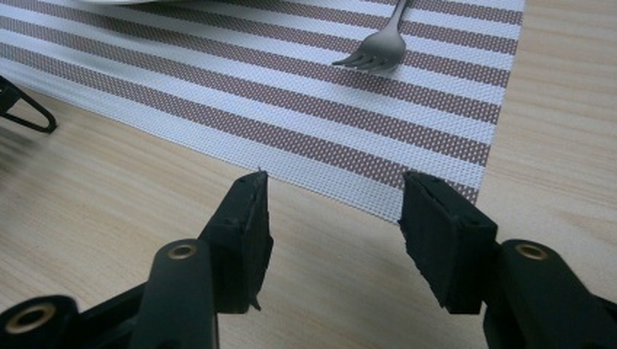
How far is the point at <15, 259> from where the picture was taken?
1) 14.0 cm
2) 7.8 cm
1)
For this image, determine the depth of the point at <555, 176>.
1) 18.1 cm
2) 12.6 cm
2)
Work out how far the point at <438, 61> is from the camera's viewpoint.
1) 11.4 cm
2) 16.1 cm
2)
Assess if the point at <143, 35> is at a larger distance from the camera than the fork @ <379, 47>.
1) Yes
2) No
1)
